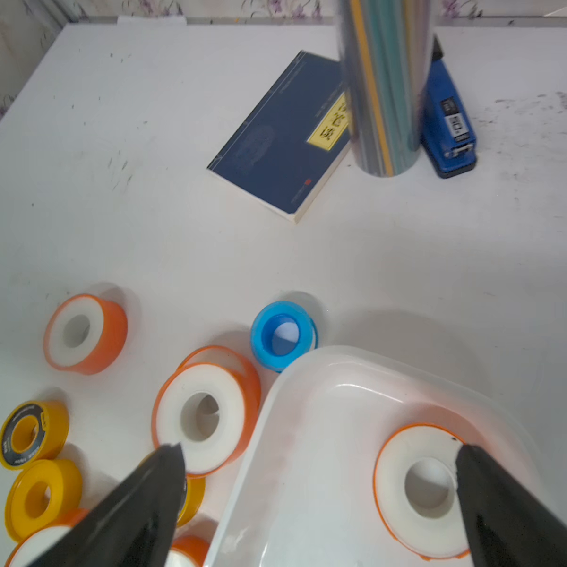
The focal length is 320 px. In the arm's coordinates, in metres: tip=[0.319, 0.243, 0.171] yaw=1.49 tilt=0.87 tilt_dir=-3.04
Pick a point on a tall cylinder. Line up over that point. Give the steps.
Tall cylinder: at (388, 88)
Going straight down, the gripper lands at: (357, 438)
Error right in the picture ≈ 0.038 m
Error up in the picture ≈ 0.220 m
Picture right, in the arm's axes = (cos(yaw), sin(yaw)) = (cos(1.49), sin(1.49)) = (0.081, 0.997)
Picture up, in the arm's axes = (-sin(yaw), cos(yaw)) = (-0.997, 0.081)
Move = error right × picture right + error up × picture up = 0.038 × (0.081, 0.997) + 0.220 × (-0.997, 0.081) = (-0.216, 0.056) m
Target = tip + move = (0.319, 0.243) + (-0.216, 0.056) = (0.103, 0.299) m
Distance to move = √((-0.216)² + 0.056²) = 0.223 m
Lined up already (within 0.02 m)? 0.223 ≥ 0.02, so no
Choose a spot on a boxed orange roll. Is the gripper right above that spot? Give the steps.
Boxed orange roll: at (398, 457)
Going straight down, the gripper lands at: (357, 438)
Error right in the picture ≈ 0.028 m
Error up in the picture ≈ -0.009 m
Picture right, in the arm's axes = (cos(yaw), sin(yaw)) = (cos(1.49), sin(1.49)) = (0.081, 0.997)
Picture up, in the arm's axes = (-sin(yaw), cos(yaw)) = (-0.997, 0.081)
Move = error right × picture right + error up × picture up = 0.028 × (0.081, 0.997) + (-0.009) × (-0.997, 0.081) = (0.011, 0.027) m
Target = tip + move = (0.319, 0.243) + (0.011, 0.027) = (0.330, 0.270) m
Distance to move = √(0.011² + 0.027²) = 0.029 m
Lined up (within 0.02 m)? 0.029 ≥ 0.02, so no
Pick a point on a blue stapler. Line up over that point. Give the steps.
Blue stapler: at (447, 128)
Going straight down, the gripper lands at: (357, 438)
Error right in the picture ≈ 0.090 m
Error up in the picture ≈ 0.231 m
Picture right, in the arm's axes = (cos(yaw), sin(yaw)) = (cos(1.49), sin(1.49)) = (0.081, 0.997)
Picture up, in the arm's axes = (-sin(yaw), cos(yaw)) = (-0.997, 0.081)
Move = error right × picture right + error up × picture up = 0.090 × (0.081, 0.997) + 0.231 × (-0.997, 0.081) = (-0.223, 0.108) m
Target = tip + move = (0.319, 0.243) + (-0.223, 0.108) = (0.096, 0.351) m
Distance to move = √((-0.223)² + 0.108²) = 0.248 m
Lined up already (within 0.02 m)? 0.248 ≥ 0.02, so no
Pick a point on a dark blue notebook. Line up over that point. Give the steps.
Dark blue notebook: at (272, 142)
Going straight down, the gripper lands at: (357, 438)
Error right in the picture ≈ -0.080 m
Error up in the picture ≈ 0.273 m
Picture right, in the arm's axes = (cos(yaw), sin(yaw)) = (cos(1.49), sin(1.49)) = (0.081, 0.997)
Picture up, in the arm's axes = (-sin(yaw), cos(yaw)) = (-0.997, 0.081)
Move = error right × picture right + error up × picture up = -0.080 × (0.081, 0.997) + 0.273 × (-0.997, 0.081) = (-0.279, -0.058) m
Target = tip + move = (0.319, 0.243) + (-0.279, -0.058) = (0.040, 0.185) m
Distance to move = √((-0.279)² + (-0.058)²) = 0.285 m
Lined up already (within 0.02 m)? 0.285 ≥ 0.02, so no
